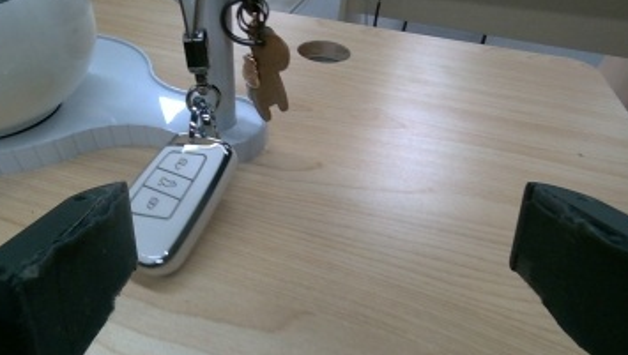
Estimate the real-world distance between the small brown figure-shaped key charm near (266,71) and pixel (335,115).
0.082 m
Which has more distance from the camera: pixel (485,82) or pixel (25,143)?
pixel (485,82)
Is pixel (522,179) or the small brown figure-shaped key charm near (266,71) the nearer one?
the small brown figure-shaped key charm near (266,71)
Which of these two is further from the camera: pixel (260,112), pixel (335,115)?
pixel (335,115)
